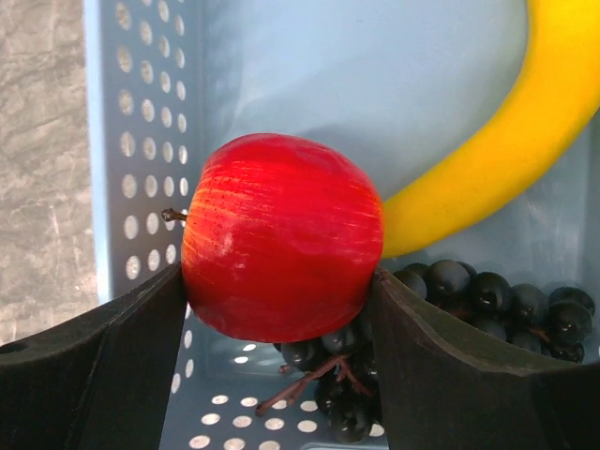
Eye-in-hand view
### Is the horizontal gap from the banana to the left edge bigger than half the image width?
Yes.

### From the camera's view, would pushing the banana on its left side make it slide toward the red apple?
No.

